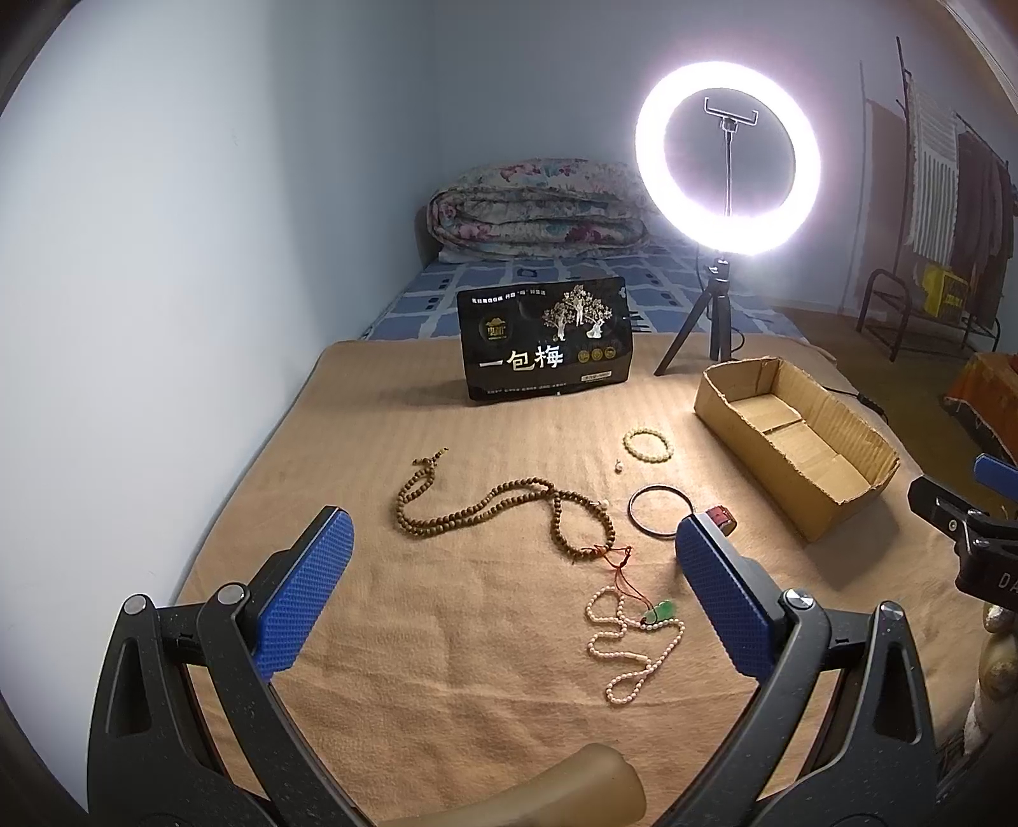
depth of the black snack bag at pixel (x=542, y=337): 51.9 centimeters.
depth of the tan blanket at pixel (x=443, y=676): 24.5 centimeters.
the black snack bag at pixel (x=542, y=337) width (real): 15.2 centimeters.
